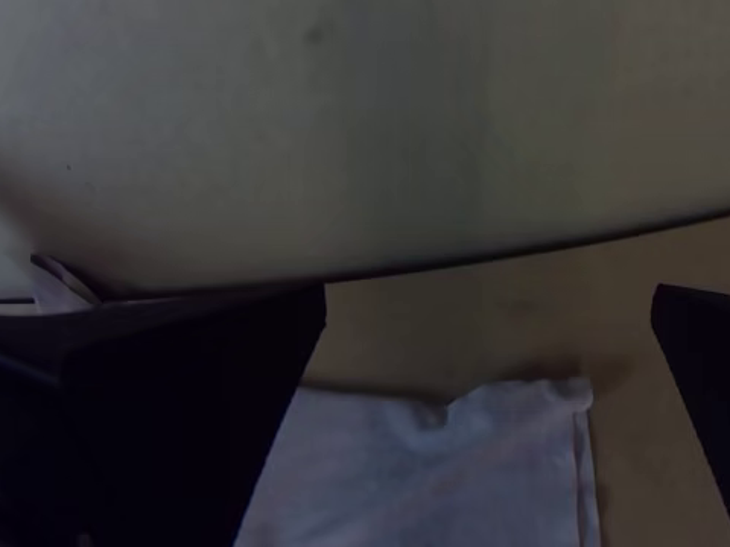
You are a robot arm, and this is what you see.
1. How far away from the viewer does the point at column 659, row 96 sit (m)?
0.238 m
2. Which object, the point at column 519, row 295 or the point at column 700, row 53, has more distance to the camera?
the point at column 519, row 295
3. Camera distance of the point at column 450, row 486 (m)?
0.283 m
